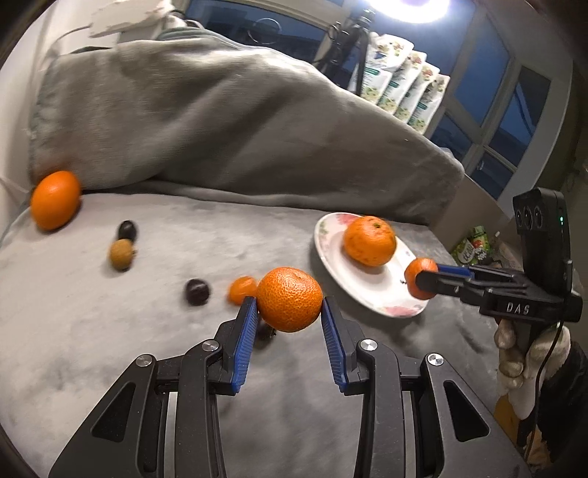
- Would you mind estimating how wide the large orange near (289, 296) is?
A. 0.8 inches B. 1.3 inches
- B
- Camera-to-grey blanket near (199, 111) range?
A. 17.3 inches B. 8.1 inches
- B
- At what distance from the camera does the tangerine near (368, 239) appear?
A. 16.4 inches B. 6.5 inches C. 10.4 inches D. 26.0 inches
- C
- depth from camera for the large orange near (289, 296)
A. 0.4 inches B. 4.3 inches C. 2.0 inches D. 0.9 inches
- B
